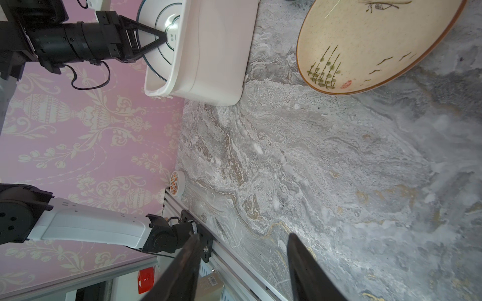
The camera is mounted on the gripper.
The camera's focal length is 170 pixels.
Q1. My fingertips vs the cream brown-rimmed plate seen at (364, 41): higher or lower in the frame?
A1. lower

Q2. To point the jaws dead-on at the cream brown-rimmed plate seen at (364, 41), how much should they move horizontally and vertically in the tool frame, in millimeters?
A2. 170 mm right, then 107 mm up

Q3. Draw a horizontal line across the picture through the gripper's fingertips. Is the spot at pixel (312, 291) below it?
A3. yes

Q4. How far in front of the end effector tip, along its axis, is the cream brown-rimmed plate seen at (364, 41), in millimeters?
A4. 212 mm

